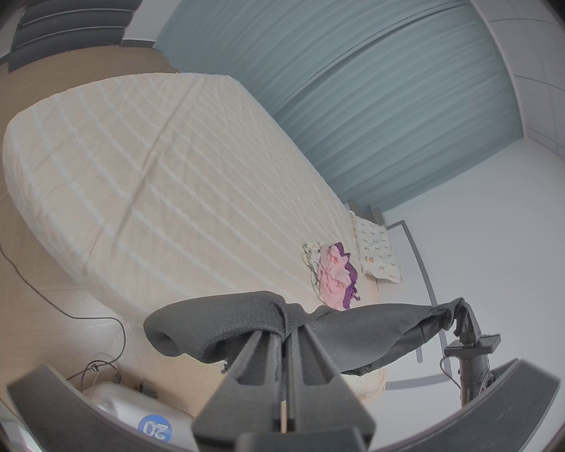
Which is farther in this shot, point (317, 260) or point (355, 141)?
point (355, 141)

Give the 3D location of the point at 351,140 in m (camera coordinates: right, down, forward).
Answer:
(0.671, -0.834, 1.501)

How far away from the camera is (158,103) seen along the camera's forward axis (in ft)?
1.451

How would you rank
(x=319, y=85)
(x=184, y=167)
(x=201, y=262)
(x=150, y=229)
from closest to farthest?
1. (x=150, y=229)
2. (x=201, y=262)
3. (x=184, y=167)
4. (x=319, y=85)

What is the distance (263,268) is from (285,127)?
1.513m

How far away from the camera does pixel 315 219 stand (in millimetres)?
969

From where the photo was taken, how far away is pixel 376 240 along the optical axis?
1.443 meters

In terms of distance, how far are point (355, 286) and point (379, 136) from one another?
4.561 feet

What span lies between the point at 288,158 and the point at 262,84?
0.931 m

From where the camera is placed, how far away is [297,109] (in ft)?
4.672

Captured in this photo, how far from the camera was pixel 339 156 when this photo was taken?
1627 millimetres

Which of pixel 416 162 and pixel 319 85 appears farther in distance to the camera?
pixel 416 162

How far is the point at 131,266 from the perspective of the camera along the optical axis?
260 millimetres

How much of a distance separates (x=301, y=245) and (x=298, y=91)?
1.405 metres

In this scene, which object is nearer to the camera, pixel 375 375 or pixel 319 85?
pixel 375 375

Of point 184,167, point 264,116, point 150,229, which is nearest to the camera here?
point 150,229

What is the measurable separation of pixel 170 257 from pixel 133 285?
0.330ft

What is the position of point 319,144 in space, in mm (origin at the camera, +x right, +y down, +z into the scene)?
(372, -808, 1601)

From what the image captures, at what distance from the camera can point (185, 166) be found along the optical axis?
0.456 metres

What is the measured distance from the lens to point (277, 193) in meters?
0.779

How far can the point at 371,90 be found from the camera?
1.169 metres

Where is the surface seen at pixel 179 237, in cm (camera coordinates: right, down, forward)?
(-24.1, 2.7, 36.6)

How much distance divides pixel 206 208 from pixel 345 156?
1.582 meters
